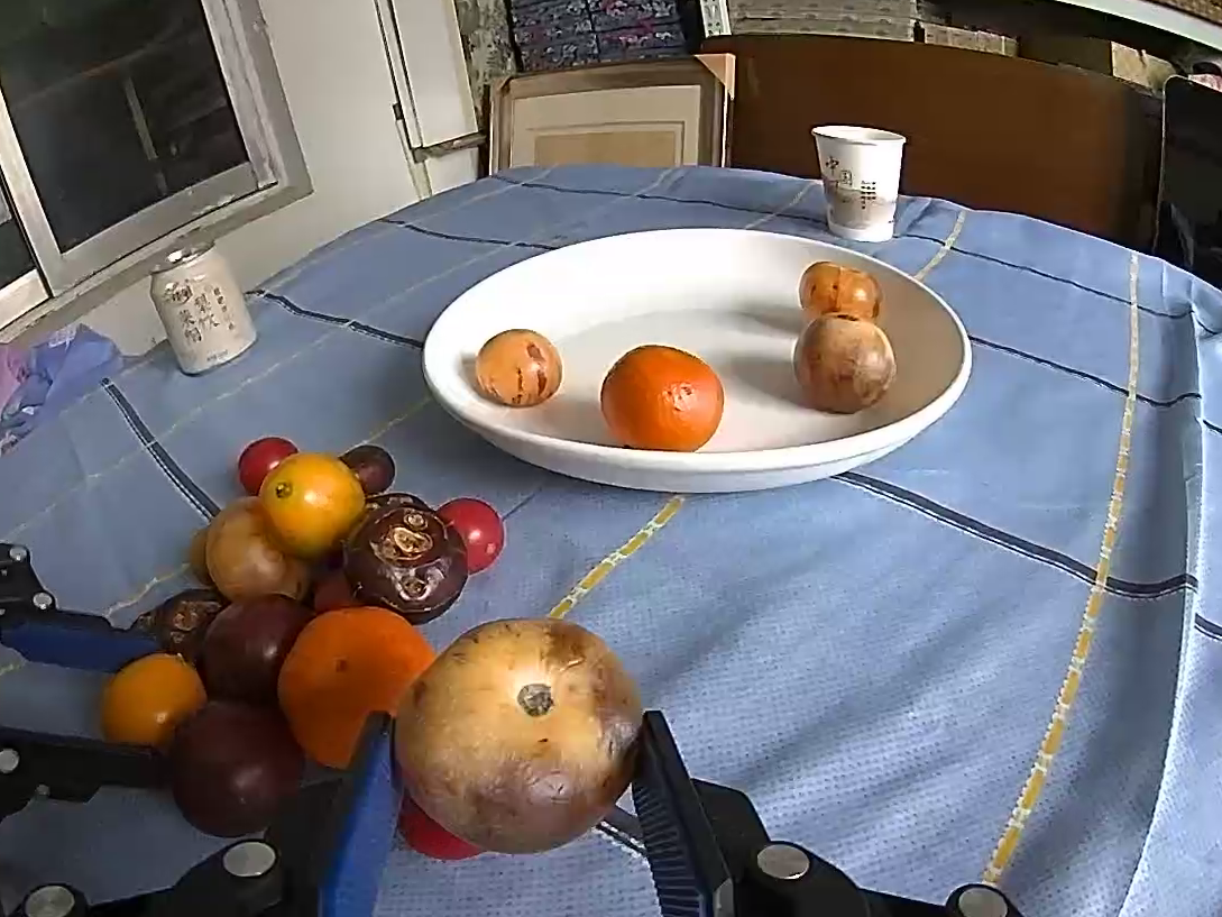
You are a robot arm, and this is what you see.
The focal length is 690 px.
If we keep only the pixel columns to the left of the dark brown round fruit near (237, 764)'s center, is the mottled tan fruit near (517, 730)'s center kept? No.
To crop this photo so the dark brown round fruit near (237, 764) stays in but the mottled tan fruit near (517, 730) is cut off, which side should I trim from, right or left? Right.
